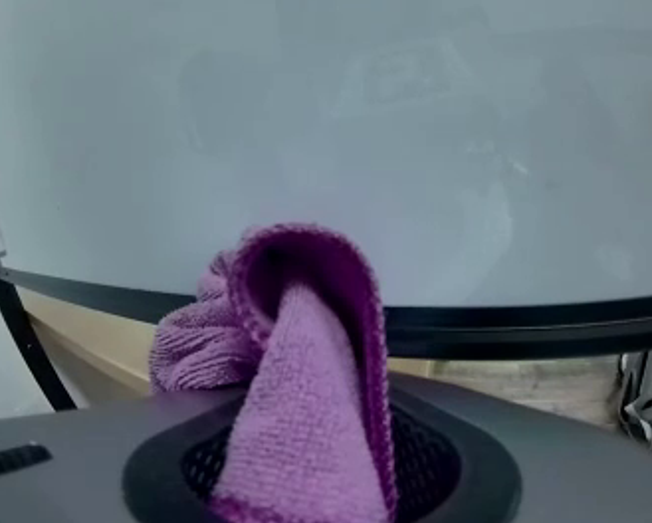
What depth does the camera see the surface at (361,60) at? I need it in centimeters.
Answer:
15.0
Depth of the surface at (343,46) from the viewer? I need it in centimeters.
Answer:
15.2
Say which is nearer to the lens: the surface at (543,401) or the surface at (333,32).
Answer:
surface at (333,32)
